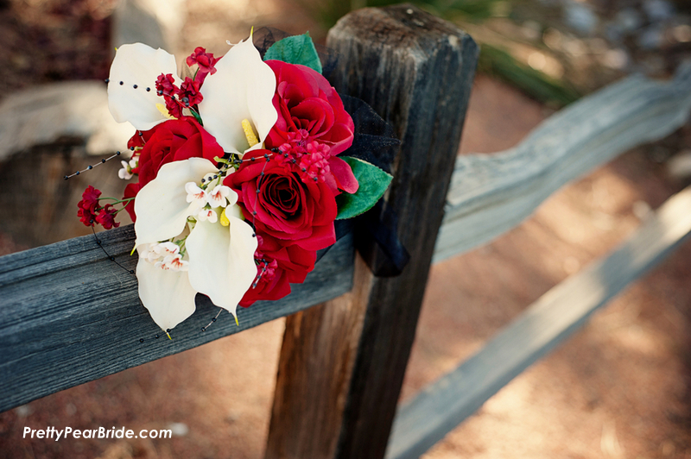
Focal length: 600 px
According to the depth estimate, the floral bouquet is 0.475 meters from the camera.
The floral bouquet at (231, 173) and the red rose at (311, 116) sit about 0.083 meters from each other.
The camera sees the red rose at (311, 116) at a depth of 0.496 meters.
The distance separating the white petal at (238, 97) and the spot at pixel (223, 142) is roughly 0.040 meters.
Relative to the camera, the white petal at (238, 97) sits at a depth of 0.483 meters.
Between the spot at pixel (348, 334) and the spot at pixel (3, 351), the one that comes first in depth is the spot at pixel (3, 351).
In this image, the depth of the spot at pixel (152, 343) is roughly 0.515 meters.
